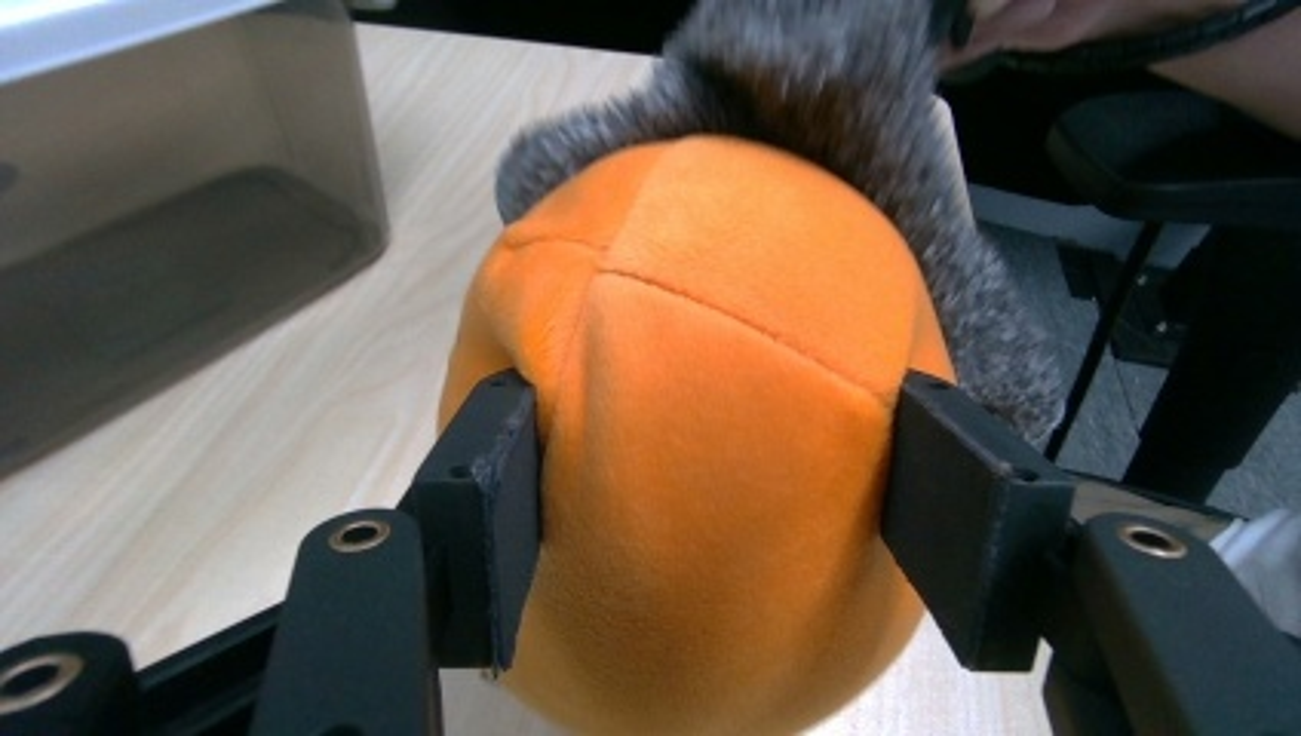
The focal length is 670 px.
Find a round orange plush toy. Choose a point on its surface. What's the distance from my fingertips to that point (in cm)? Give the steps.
Where the fingertips would meet: pixel (707, 412), depth ≈ 11.4 cm
Round orange plush toy: pixel (701, 295), depth ≈ 8.8 cm
Forward = object depth - fingertip depth = 8.8 - 11.4 = -2.6 cm
Right of the fingertips ≈ -0.3 cm
Down from the fingertips ≈ -1.7 cm
Straight-line distance = sqrt(forward^2 + right^2 + down^2) = sqrt((-2.6)^2 + (-0.3)^2 + (-1.7)^2) = 3.1 cm
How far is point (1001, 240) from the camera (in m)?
1.40
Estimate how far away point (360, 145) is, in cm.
26.9
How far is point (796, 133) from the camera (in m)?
0.13
